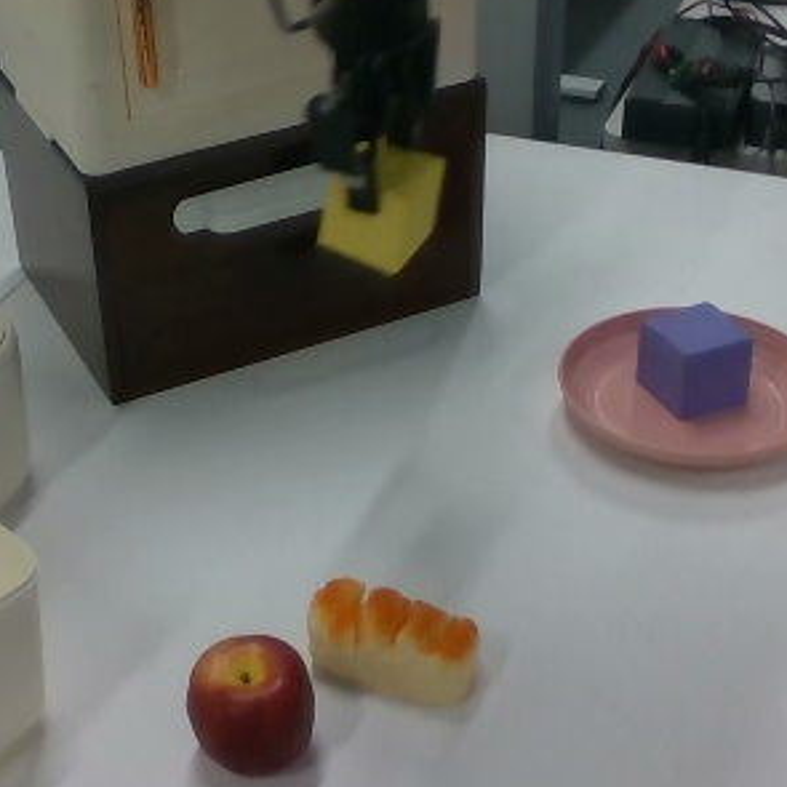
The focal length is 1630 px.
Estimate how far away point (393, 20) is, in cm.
100.0
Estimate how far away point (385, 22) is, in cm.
100.0
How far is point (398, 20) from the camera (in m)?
1.000
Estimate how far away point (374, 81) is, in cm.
103.8
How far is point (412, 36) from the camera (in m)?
1.012
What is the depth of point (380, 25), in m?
1.000
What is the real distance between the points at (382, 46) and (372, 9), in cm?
2.7
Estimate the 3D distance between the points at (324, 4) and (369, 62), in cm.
4.8
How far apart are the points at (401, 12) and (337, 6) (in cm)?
3.9
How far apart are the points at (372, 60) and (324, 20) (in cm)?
4.0
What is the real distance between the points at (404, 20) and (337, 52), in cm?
4.7
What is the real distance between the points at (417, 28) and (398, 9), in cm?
2.3
